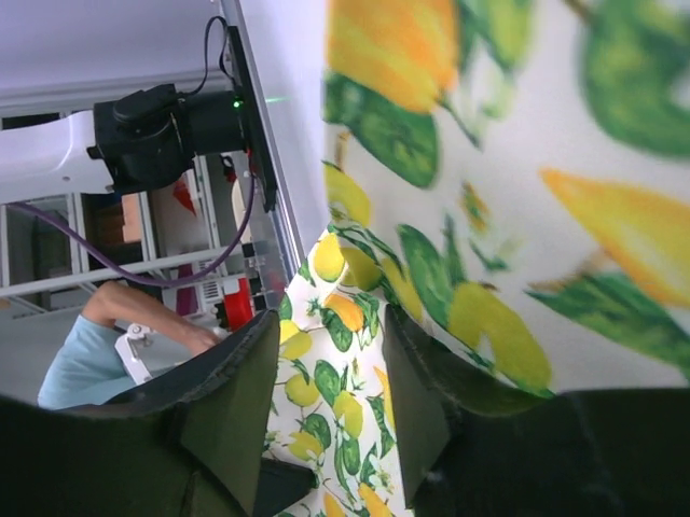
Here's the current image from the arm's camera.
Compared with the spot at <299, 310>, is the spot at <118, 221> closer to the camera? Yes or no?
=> No.
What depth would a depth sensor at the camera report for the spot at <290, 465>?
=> 225 mm.
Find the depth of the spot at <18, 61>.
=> 641 mm.
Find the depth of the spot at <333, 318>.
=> 176 mm.
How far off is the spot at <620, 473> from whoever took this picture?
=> 30 mm.
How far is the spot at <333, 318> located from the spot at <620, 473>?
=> 148 mm.
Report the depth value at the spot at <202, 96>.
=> 430 mm.
